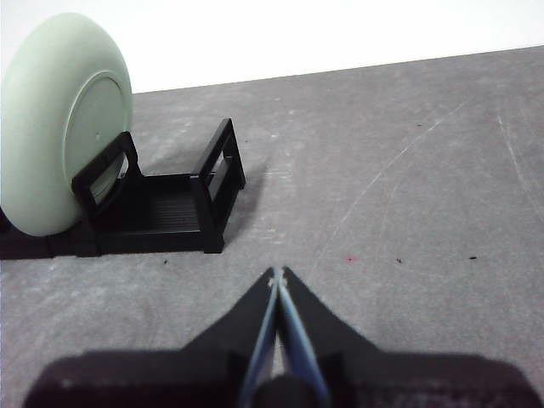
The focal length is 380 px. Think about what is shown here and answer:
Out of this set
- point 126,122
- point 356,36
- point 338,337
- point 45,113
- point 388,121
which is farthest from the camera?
point 356,36

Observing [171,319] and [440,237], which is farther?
[440,237]

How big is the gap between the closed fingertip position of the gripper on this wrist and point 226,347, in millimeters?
56

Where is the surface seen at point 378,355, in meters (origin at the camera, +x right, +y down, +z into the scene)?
(0.015, 0.023, 0.057)

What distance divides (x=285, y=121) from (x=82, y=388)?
0.538 metres

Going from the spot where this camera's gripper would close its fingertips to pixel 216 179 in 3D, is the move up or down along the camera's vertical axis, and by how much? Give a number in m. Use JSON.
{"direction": "up", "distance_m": 0.048}

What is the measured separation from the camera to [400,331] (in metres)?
0.246

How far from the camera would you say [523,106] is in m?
0.487

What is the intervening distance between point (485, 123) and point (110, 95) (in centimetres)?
41.9

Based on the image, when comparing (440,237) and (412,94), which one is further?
(412,94)

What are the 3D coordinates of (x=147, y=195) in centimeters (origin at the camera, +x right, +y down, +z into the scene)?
(-14.6, -0.8, 42.6)

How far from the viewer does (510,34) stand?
68.0 centimetres

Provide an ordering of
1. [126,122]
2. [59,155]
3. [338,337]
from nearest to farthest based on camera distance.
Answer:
[338,337] → [59,155] → [126,122]

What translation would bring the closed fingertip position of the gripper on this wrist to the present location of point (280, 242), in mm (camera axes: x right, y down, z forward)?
(1, 9, 204)

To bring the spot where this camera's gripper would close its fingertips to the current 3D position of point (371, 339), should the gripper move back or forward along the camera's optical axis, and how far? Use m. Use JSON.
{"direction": "forward", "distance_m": 0.111}

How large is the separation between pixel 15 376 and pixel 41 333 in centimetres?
3.5

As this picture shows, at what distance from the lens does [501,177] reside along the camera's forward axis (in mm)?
368

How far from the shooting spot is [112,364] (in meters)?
0.055

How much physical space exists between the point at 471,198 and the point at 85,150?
34.6 centimetres

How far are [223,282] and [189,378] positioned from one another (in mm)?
260

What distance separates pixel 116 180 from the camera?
408 mm

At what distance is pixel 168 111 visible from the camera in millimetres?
677

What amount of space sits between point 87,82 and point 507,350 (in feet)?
1.155

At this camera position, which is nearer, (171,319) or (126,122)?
(171,319)

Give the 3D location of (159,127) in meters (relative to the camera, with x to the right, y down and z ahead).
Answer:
(-0.194, -0.123, 0.625)

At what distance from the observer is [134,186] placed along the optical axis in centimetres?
42.9

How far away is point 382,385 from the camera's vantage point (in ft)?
0.172
